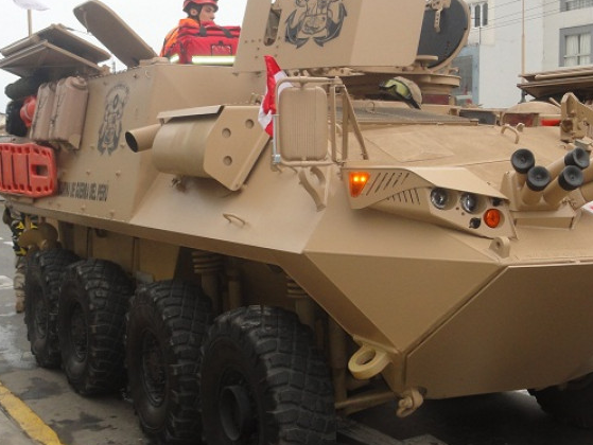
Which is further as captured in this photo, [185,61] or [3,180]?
[3,180]

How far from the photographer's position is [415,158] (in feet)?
13.2

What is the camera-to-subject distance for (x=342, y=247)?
3509 mm

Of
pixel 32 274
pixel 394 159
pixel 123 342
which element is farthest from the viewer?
pixel 32 274

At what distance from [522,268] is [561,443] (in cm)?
223

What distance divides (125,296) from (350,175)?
2909 millimetres

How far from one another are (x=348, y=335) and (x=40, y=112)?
12.2ft

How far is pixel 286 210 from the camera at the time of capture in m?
3.88

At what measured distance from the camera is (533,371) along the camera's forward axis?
12.8 ft

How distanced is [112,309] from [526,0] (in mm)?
31503

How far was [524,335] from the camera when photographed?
362 centimetres

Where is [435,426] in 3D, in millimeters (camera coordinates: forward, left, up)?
(5436, -815, -1198)

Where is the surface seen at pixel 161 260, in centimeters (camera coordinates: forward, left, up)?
(567, 81, -23)

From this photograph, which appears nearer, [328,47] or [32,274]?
[328,47]

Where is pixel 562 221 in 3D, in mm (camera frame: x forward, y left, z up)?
(3582, -1035, 2)

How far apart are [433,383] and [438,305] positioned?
0.52 metres

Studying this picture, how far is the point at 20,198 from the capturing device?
24.6ft

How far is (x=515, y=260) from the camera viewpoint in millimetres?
3296

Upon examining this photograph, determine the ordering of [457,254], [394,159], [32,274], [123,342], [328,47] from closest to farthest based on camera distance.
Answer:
1. [457,254]
2. [394,159]
3. [328,47]
4. [123,342]
5. [32,274]

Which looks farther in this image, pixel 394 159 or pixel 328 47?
pixel 328 47

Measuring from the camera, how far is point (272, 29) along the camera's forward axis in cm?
546

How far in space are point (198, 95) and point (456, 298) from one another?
105 inches

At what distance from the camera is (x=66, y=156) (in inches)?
267
